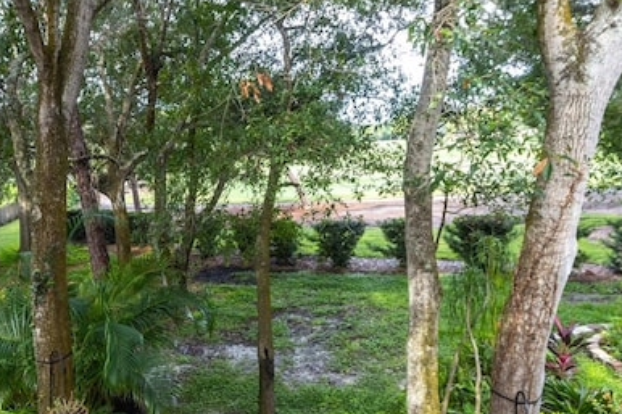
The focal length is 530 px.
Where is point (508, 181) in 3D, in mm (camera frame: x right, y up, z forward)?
(986, 121, 2843)

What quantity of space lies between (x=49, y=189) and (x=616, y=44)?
2.64 meters

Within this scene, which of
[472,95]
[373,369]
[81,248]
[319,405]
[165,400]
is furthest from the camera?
[81,248]

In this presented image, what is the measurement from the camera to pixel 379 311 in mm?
8139

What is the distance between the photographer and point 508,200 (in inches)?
121

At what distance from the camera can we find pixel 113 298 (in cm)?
423

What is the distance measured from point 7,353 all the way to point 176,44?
377 cm

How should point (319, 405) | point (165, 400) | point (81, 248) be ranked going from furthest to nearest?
1. point (81, 248)
2. point (319, 405)
3. point (165, 400)

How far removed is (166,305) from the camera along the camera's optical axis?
4.35 meters

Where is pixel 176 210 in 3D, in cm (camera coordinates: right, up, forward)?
(-146, -4, 555)

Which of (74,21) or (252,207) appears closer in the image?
(74,21)

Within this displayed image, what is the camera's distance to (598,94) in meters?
2.28

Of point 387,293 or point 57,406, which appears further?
point 387,293

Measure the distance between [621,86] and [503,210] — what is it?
3.80 meters

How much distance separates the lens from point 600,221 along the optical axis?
37.8ft

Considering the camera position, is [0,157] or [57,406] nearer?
[57,406]

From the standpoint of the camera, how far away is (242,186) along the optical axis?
493cm

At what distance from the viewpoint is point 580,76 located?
2.27m

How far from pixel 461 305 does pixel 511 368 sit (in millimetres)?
1248

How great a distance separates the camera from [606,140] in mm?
5850

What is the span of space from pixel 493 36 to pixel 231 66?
2.87 metres

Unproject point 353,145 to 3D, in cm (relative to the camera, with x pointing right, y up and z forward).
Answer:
(30, 45, 409)

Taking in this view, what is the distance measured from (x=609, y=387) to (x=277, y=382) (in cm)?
317
